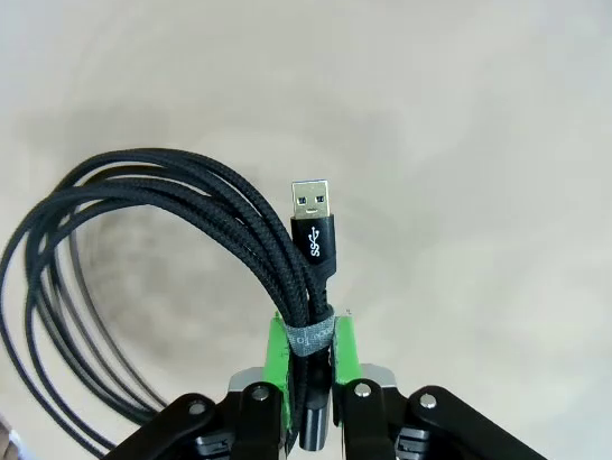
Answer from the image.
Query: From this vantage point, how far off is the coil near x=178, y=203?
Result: It's 0.124 m away.
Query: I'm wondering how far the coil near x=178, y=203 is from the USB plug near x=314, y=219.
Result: 0.043 m or so.
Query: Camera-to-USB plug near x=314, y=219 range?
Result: Depth: 0.130 m.
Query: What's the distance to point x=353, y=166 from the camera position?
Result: Depth: 0.188 m.
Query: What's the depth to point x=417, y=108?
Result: It's about 0.181 m away.
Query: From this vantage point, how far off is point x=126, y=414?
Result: It's 0.211 m away.
